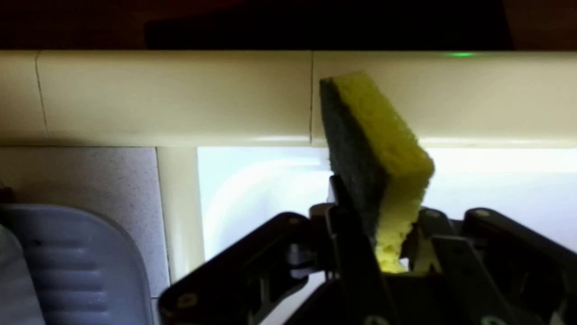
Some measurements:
What is the depth value of the gray ridged tray near x=81, y=271?
Approximately 6.9 in
the depth at the pale yellow ledge near x=180, y=96?
Approximately 7.3 in
Along the viewing direction, how far away is pixel x=20, y=83?
Approximately 7.4 in
From this vantage point, how far off is pixel x=451, y=100?
Approximately 7.3 in
What's the depth of pixel x=262, y=177 in this frame?
Approximately 9.5 in
